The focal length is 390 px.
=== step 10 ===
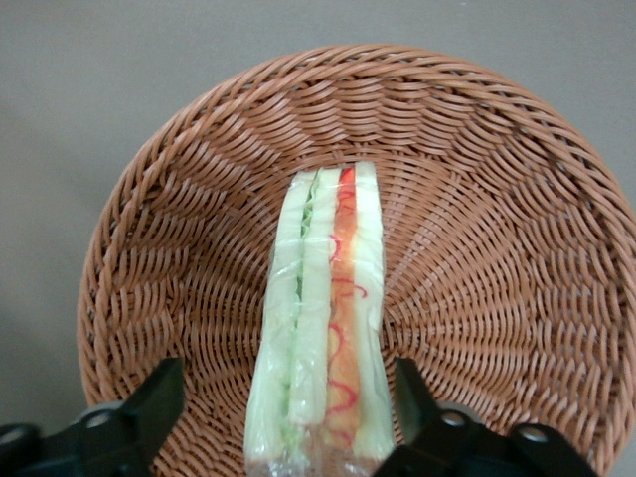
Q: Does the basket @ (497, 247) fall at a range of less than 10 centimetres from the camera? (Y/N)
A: N
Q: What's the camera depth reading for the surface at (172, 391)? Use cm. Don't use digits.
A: Fourteen centimetres
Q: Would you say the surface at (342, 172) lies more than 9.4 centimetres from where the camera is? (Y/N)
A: Y
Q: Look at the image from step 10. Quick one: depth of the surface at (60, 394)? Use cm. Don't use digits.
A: Twenty-six centimetres
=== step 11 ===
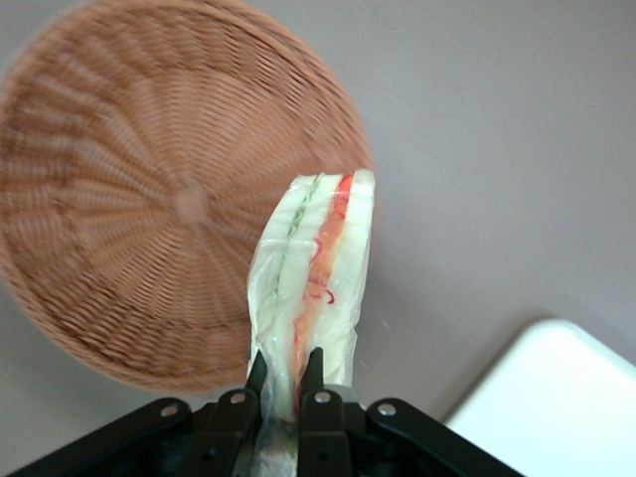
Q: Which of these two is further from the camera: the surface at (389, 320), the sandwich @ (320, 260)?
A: The surface at (389, 320)
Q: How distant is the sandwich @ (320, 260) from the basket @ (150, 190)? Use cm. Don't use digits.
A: Twenty-three centimetres
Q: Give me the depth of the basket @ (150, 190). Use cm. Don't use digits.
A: Thirty-three centimetres
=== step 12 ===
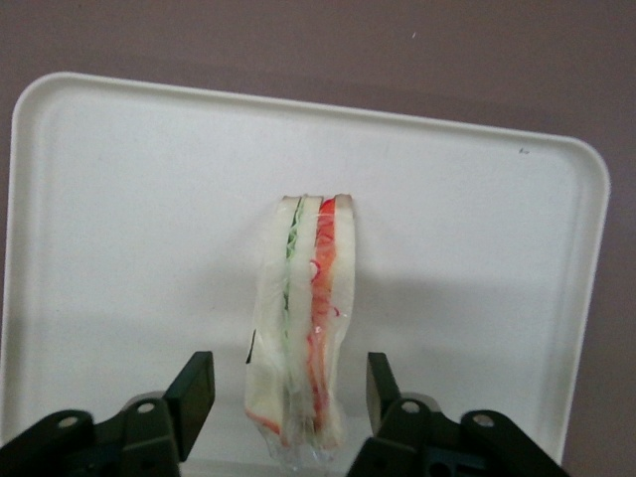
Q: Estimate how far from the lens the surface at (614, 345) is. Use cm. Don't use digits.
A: Twenty-six centimetres
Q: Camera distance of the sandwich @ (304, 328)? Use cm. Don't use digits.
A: Nineteen centimetres
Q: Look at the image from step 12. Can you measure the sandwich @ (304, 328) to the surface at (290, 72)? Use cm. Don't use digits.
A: Sixteen centimetres
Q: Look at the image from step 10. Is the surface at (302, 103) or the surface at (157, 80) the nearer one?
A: The surface at (302, 103)
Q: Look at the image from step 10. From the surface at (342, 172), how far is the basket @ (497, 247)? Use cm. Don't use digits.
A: Eleven centimetres
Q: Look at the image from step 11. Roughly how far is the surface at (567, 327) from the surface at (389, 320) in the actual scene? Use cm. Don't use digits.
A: Fifteen centimetres
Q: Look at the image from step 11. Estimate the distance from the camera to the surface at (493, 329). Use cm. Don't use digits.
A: Thirty-four centimetres
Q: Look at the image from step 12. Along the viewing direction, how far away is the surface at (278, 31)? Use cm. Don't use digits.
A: Twenty-four centimetres
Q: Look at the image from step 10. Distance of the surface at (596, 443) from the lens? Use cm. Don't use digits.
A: Twenty centimetres
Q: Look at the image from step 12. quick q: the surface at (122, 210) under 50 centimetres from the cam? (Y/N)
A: Y
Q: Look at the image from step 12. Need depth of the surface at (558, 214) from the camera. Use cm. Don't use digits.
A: Twenty-five centimetres
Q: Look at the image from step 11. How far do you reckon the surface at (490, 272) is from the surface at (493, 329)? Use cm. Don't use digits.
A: Five centimetres
